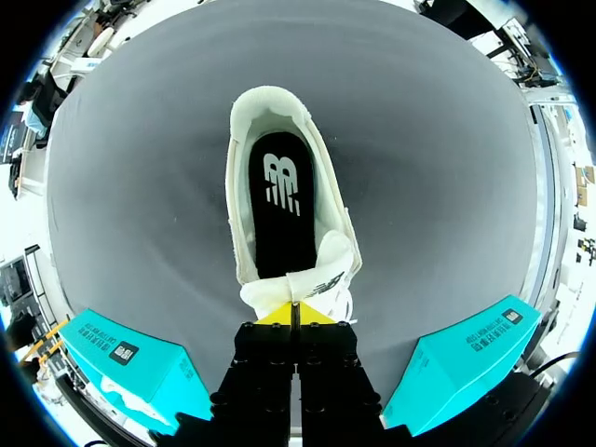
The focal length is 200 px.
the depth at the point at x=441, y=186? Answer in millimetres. about 214 millimetres
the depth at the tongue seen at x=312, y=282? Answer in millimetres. about 110 millimetres
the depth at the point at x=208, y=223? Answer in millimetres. about 220 millimetres
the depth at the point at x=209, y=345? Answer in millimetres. about 253 millimetres
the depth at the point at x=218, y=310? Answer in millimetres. about 240 millimetres
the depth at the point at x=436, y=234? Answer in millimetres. about 225 millimetres
